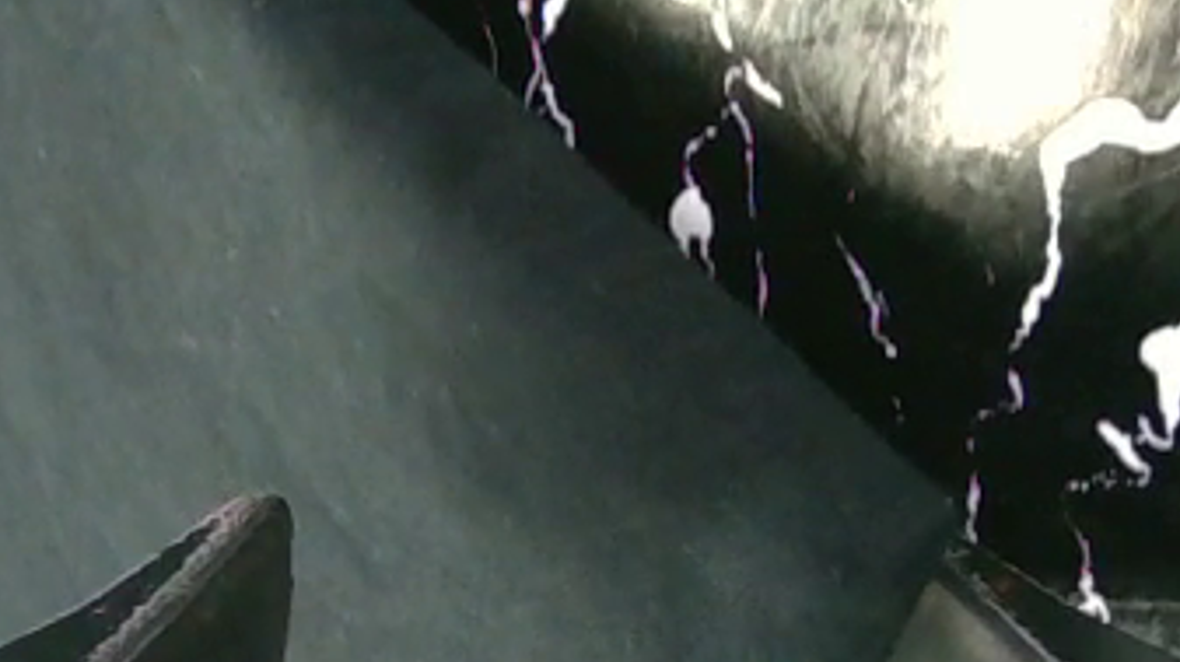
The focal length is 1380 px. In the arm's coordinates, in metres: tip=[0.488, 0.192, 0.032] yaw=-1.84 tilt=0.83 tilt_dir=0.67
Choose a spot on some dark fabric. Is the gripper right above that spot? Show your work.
Dark fabric: pixel (197, 222)
Where the gripper would land: (676, 460)
Error right in the image: about -0.099 m
Error up in the image: about 0.008 m
Image right, in the arm's axes = (cos(yaw), sin(yaw)) = (cos(-1.84), sin(-1.84)) = (-0.266, -0.964)
Image up, in the arm's axes = (-sin(yaw), cos(yaw)) = (0.964, -0.266)
Move = error right * image right + error up * image up = -0.099 * (-0.266, -0.964) + 0.008 * (0.964, -0.266) = (0.034, 0.093) m
Goal = tip + move = (0.488, 0.192) + (0.034, 0.093) = (0.522, 0.285) m
Length of the move = sqrt(0.034^2 + 0.093^2) = 0.099 m
Lined up (within 0.02 m)? 0.099 >= 0.02, so no
